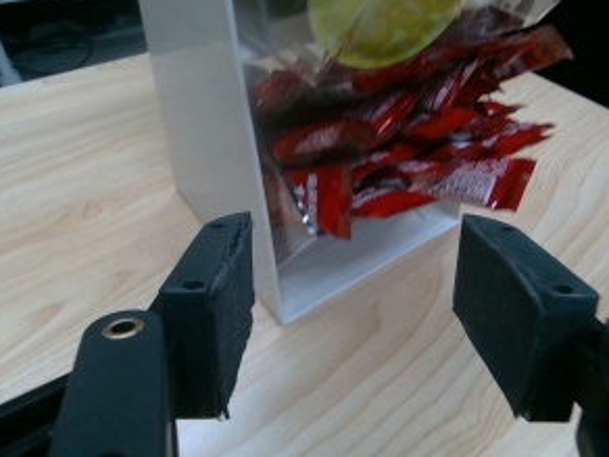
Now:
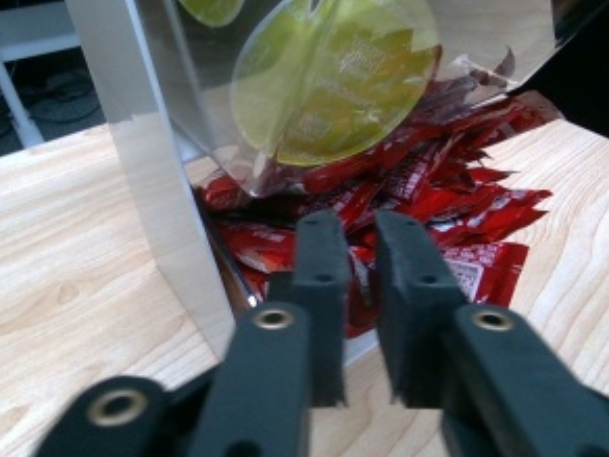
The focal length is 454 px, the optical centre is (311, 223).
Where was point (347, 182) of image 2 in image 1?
[388, 89]
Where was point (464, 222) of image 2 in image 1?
[478, 142]
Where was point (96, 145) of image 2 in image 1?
[110, 79]
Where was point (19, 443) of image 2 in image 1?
[59, 333]
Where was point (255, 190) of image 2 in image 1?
[315, 83]
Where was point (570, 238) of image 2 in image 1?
[559, 188]
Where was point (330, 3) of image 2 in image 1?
out of view
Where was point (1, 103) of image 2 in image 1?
out of view
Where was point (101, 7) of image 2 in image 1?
out of view
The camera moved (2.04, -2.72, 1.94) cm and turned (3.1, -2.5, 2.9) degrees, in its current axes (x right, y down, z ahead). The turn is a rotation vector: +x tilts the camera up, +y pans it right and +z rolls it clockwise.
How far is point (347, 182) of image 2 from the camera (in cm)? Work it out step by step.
Same point in image 1: (388, 89)
Lens distortion: small
Corrected for the turn = (388, 89) rotated by (-3.1, 2.5, -2.9) degrees = (401, 110)
Disparity in y = 110 − 182 = -72 px
Pixels from centre = 110 − 223 = -113 px
Depth = (focal length × move down − pixels from centre × move ahead) / disparity = (454 × (-2.72) − (-113) × 1.94) / (-72) = (-1234.88 − (-219.22)) / (-72) = -1015.66 / (-72) = 14.1 cm
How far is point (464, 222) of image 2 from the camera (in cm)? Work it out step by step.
Same point in image 1: (478, 142)
Lens distortion: small
Corrected for the turn = (478, 142) rotated by (-3.1, 2.5, -2.9) degrees = (496, 157)
Disparity in y = 157 − 222 = -65 px
Pixels from centre = 157 − 223 = -66 px
Depth = (focal length × move down − pixels from centre × move ahead) / disparity = (454 × (-2.72) − (-66) × 1.94) / (-65) = (-1234.88 − (-128.04)) / (-65) = -1106.84 / (-65) = 17.0 cm
